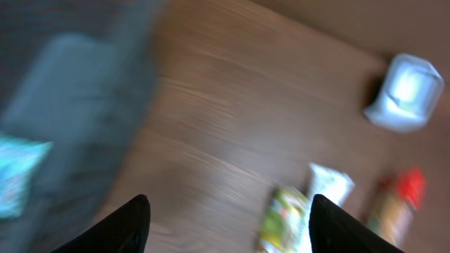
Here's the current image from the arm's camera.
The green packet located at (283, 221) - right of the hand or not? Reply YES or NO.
YES.
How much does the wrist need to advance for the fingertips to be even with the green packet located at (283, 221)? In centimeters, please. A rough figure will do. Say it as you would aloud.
Twenty-three centimetres.
